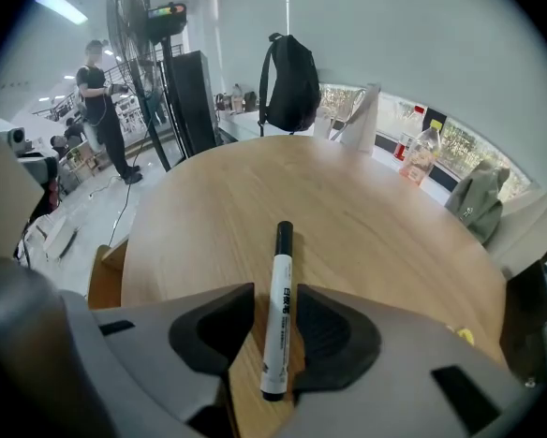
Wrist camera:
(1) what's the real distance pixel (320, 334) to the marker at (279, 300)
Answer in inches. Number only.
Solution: 1.6
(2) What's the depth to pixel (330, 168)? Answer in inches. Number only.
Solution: 9.8
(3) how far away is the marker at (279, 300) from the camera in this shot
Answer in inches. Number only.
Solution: 3.9
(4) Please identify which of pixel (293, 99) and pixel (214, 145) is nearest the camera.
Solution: pixel (293, 99)
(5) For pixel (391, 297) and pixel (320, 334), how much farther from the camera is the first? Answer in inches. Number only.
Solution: 1.4
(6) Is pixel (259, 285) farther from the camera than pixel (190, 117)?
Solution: No
